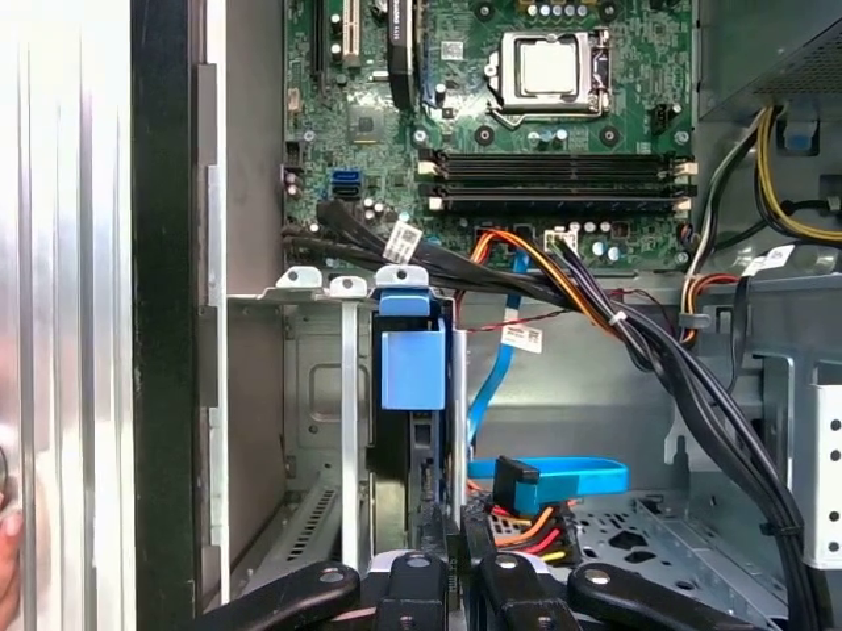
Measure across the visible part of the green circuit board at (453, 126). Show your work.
Actual span ≈ 24.4 cm
Edge pixels: (286, 126), (691, 126)
Span in the image = 691 - 286 = 405 px
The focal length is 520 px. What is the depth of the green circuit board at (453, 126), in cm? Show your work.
Distance from the camera = focal length × actual span / span in the image = 520 × 24.4 / 405 = 31.3 cm
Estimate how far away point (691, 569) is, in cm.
24.6
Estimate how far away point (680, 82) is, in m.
0.311
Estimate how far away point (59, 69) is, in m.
0.332
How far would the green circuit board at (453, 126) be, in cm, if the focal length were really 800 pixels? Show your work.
Distance from the camera = focal length × actual span / span in the image = 800 × 24.4 / 405 = 48.2 cm
